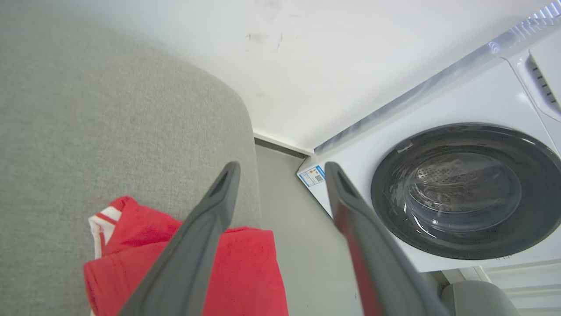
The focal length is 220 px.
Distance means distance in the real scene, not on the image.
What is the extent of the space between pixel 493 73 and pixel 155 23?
69.9 centimetres

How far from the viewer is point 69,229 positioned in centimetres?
15.7

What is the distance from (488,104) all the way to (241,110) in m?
0.528

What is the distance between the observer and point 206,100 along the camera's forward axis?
0.331 m

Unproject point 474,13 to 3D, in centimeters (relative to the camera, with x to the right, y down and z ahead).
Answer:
(44.0, -32.1, 45.9)

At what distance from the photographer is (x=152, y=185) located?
214 millimetres

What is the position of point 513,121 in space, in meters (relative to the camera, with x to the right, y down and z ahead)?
(0.506, -0.074, 0.441)

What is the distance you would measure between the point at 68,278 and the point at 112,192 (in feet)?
0.231

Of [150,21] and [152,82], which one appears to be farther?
[150,21]

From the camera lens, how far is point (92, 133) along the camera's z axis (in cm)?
19.7

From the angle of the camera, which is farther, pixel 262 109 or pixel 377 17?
pixel 262 109

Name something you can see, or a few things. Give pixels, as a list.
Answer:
- floor (289, 228)
- washing machine (460, 188)

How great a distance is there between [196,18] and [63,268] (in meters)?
0.456

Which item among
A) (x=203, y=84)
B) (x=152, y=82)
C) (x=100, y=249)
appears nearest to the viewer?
(x=100, y=249)

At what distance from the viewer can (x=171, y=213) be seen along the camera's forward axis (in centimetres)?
21.5

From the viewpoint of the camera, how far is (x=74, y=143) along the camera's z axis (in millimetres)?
184

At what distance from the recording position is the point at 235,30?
18.00 inches

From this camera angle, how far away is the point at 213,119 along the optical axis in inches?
12.57
